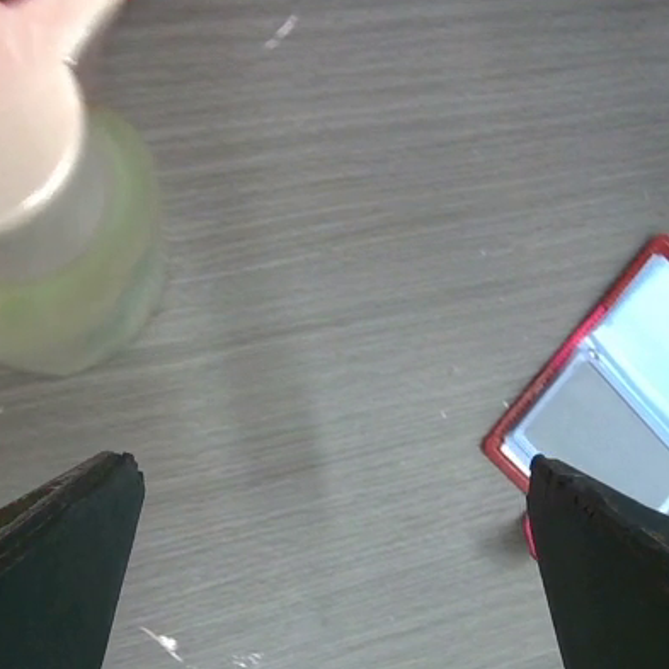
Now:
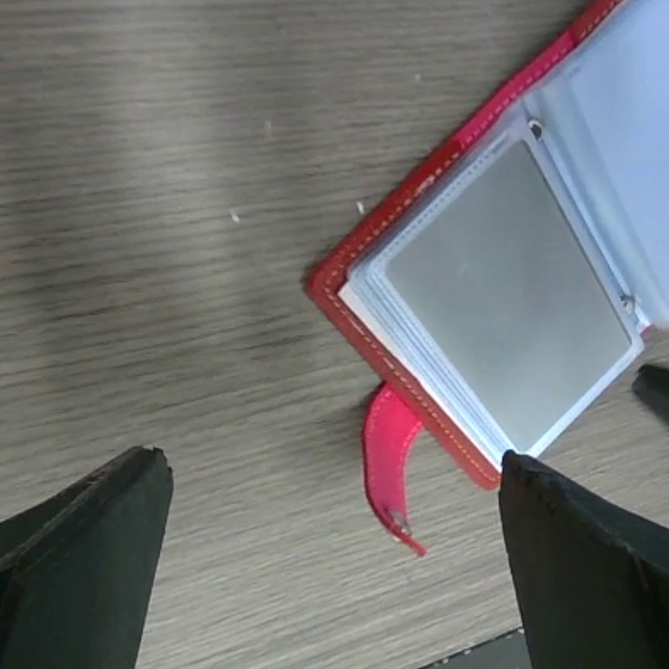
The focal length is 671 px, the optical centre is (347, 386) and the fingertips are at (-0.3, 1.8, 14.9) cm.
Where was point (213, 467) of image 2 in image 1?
[440, 555]
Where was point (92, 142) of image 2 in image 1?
[375, 385]
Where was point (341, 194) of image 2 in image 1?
[495, 398]
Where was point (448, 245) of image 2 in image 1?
[557, 419]
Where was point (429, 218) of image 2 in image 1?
[543, 404]
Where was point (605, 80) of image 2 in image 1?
[627, 325]
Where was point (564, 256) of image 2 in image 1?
[629, 421]
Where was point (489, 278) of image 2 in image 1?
[585, 435]
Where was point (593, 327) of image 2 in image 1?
[657, 463]
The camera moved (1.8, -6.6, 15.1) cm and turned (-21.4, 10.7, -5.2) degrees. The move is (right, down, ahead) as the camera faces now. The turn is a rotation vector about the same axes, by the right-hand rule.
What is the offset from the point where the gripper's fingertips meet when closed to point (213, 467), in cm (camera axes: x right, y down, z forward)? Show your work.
Same point in image 1: (440, 555)
Lens distortion: small
Corrected for the turn = (440, 555) rotated by (21.4, -10.7, 5.2) degrees = (308, 302)
Parallax in y = 302 - 467 = -165 px
Pixels from centre = 302 - 386 = -84 px
Depth = (focal length * move down - pixels from centre * move ahead) / parallax = (671 * (-6.6) - (-84) * 15.1) / (-165) = (-4428.6 - (-1268.4)) / (-165) = -3160.2 / (-165) = 19.2 cm
Right of the camera = (x - centre x) * depth / focal length = (213 - 347) * 19.2 / 671 = -3.8 cm
Down from the camera = (y - centre y) * depth / focal length = (467 - 386) * 19.2 / 671 = 2.3 cm
Offset = (right, down, depth) - fingertips = (-3.8, 2.3, 19.2) - (-0.3, 1.8, 14.9) = (-3.5, 0.5, 4.3) cm
Between the fingers? no
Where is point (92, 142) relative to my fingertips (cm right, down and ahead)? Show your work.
Same point in image 1: (375, 385)
Lens distortion: small
Corrected for the turn = (375, 385) rotated by (21.4, -10.7, 5.2) degrees = (257, 117)
Parallax in x = 257 - 92 = 165 px
Pixels from centre = 257 - 347 = -90 px
Depth = (focal length * move right - pixels from centre * move ahead) / parallax = (671 * 1.8 - (-90) * 15.1) / 165 = (1207.8 - (-1359)) / 165 = 2566.8 / 165 = 15.6 cm
Right of the camera = (x - centre x) * depth / focal length = (92 - 347) * 15.6 / 671 = -5.9 cm
Down from the camera = (y - centre y) * depth / focal length = (142 - 386) * 15.6 / 671 = -5.7 cm
Offset = (right, down, depth) - fingertips = (-5.9, -5.7, 15.6) - (-0.3, 1.8, 14.9) = (-5.6, -7.5, 0.7) cm
Between the fingers? no
